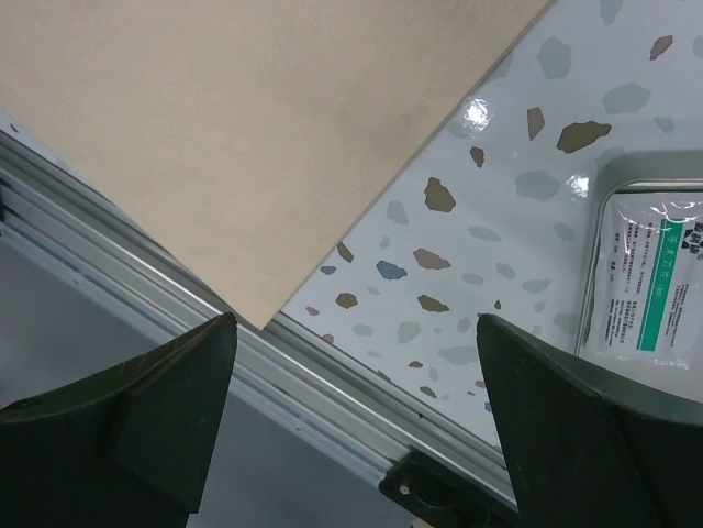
Where is the green label at pixel (672, 228) left-right relative to the gripper fingers, and how far, in meters? Round it.
=> 0.13 meters right
How far does the arm still need to advance before the fingertips are even with the green label at pixel (672, 228), in meters? Round it.
=> around 0.05 meters
